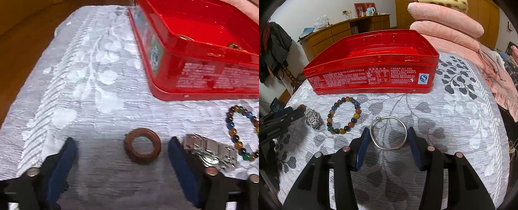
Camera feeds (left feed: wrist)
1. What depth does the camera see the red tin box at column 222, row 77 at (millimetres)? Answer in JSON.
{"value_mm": 138}
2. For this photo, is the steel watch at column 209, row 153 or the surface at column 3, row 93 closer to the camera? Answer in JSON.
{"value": "steel watch at column 209, row 153"}
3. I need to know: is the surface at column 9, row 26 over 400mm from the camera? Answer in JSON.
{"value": true}
